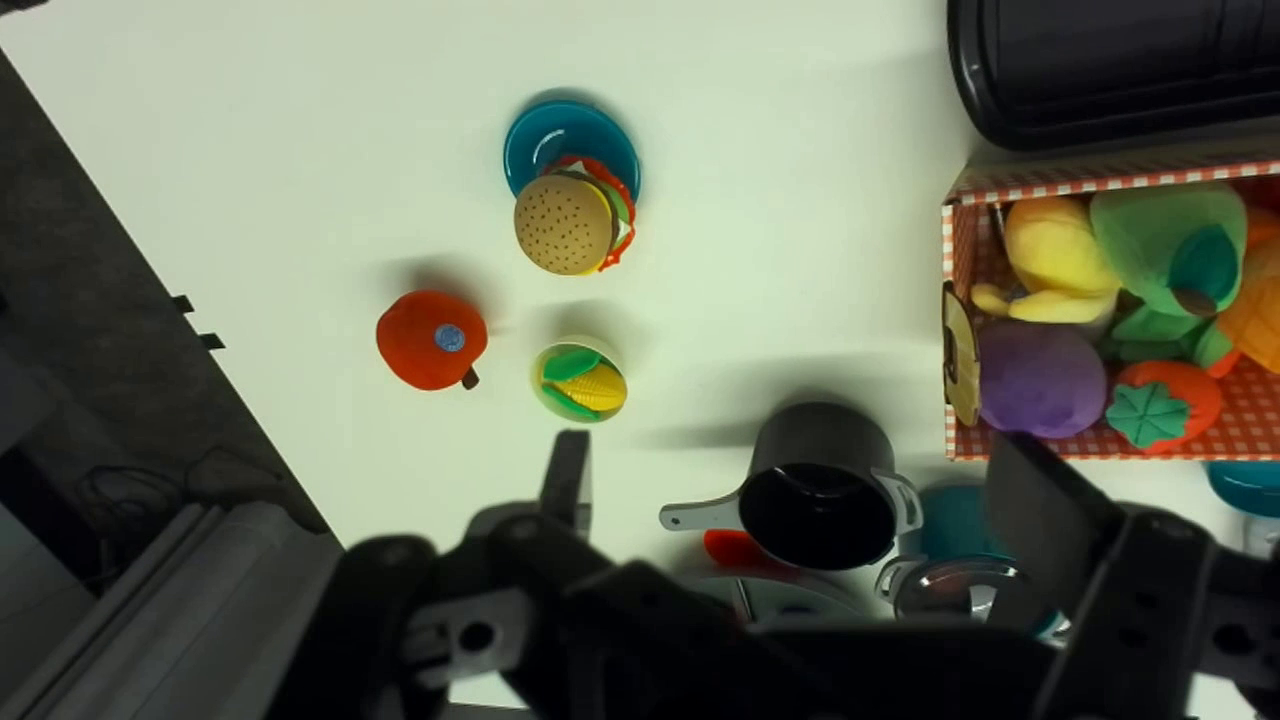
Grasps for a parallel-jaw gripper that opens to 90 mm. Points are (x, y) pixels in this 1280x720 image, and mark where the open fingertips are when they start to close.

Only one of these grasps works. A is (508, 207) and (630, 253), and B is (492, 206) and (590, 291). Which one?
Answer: A

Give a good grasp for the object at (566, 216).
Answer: [[533, 159], [635, 246]]

